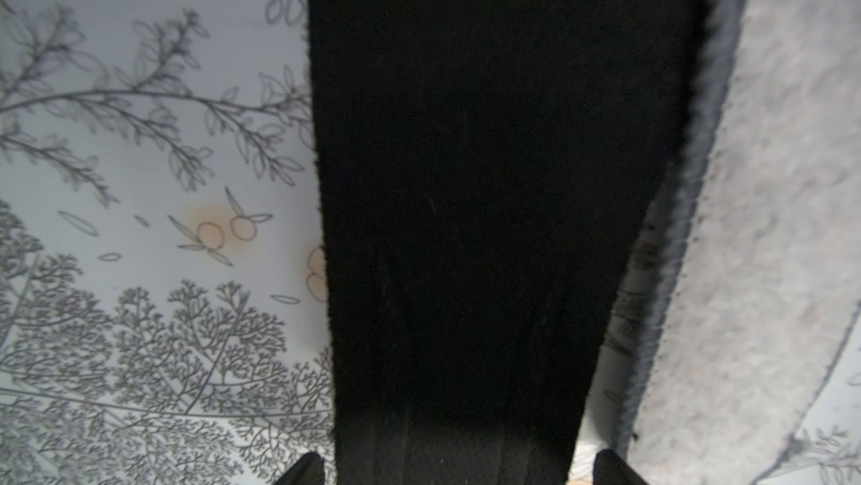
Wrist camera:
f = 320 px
A bar sliding in from the right side of the image would reach which one last, the flat black foot-shaped insole near <486, 222> or the grey insole near <782, 248>?

the flat black foot-shaped insole

Would the grey insole near <782, 248> appear on the left or right if this photo were shown mirrored?

left

